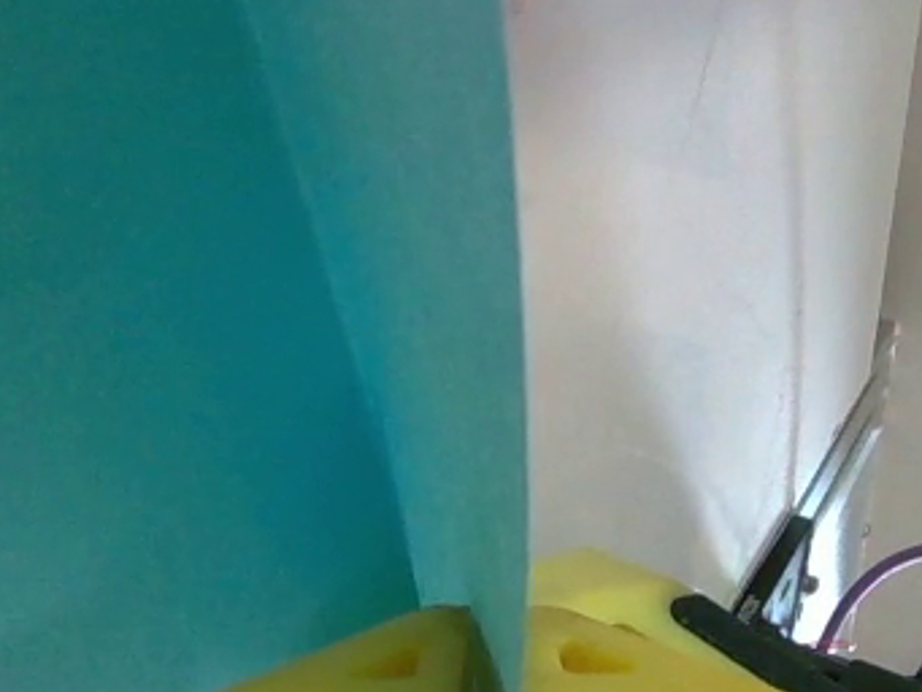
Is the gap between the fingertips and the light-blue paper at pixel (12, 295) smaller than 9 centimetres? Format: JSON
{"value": true}
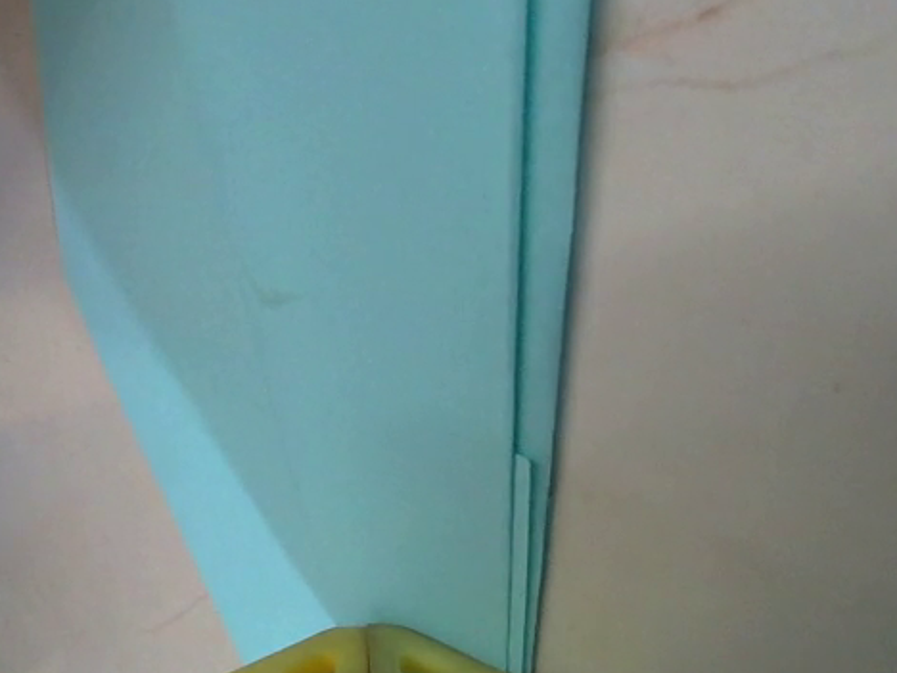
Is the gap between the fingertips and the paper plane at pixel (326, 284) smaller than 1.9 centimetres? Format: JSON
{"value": false}
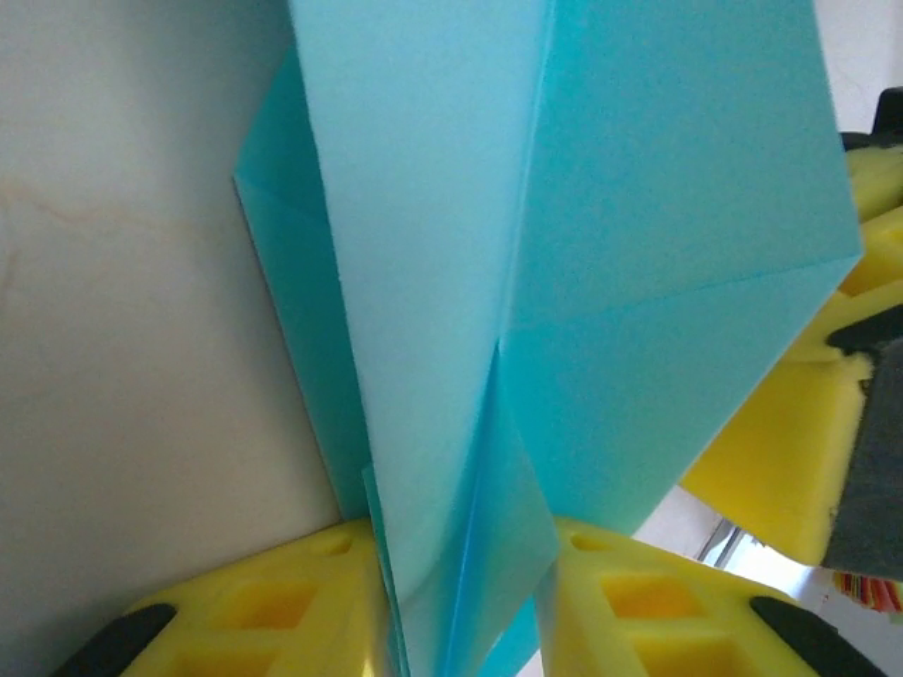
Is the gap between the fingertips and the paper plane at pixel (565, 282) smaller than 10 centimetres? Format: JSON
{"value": true}
